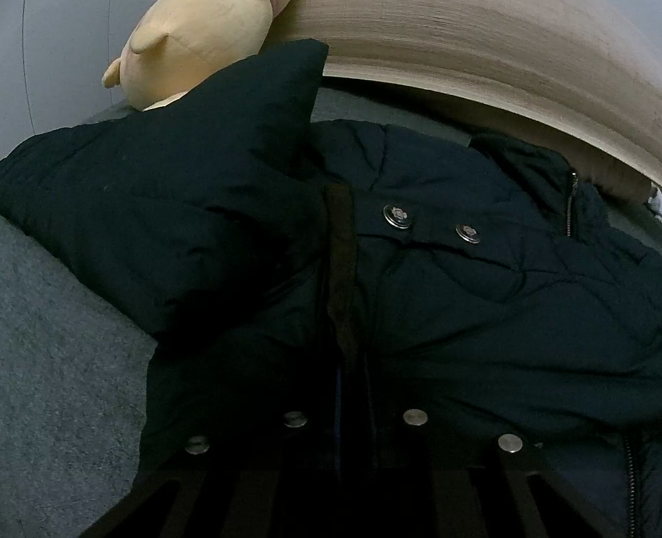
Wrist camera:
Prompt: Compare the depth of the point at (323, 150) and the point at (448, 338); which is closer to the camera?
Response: The point at (448, 338)

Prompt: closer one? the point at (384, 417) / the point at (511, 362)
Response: The point at (384, 417)

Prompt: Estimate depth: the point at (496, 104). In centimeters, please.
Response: 31.6 cm

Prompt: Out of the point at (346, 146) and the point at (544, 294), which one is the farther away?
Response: The point at (346, 146)

